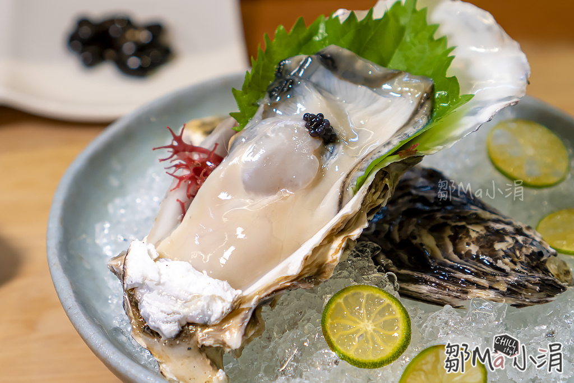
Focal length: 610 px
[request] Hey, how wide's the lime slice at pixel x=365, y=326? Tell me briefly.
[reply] The lime slice at pixel x=365, y=326: about 3.7 cm.
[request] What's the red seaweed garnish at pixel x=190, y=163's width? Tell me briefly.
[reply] Best guess: 3.3 cm.
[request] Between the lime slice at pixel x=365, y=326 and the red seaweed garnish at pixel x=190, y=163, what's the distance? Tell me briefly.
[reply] 11.4 cm or so.
